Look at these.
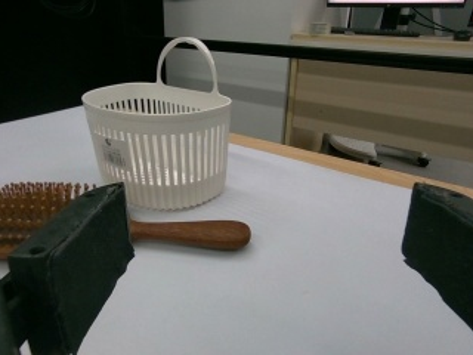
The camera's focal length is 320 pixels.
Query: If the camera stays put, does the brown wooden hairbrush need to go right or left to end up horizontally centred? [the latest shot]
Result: right
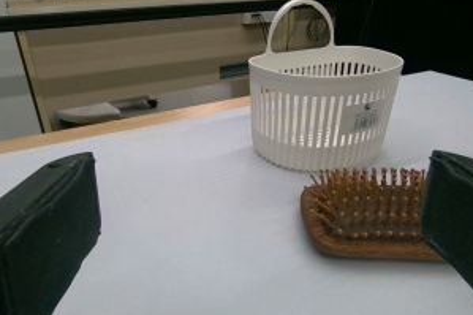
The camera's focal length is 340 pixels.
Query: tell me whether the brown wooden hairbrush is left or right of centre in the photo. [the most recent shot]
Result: right
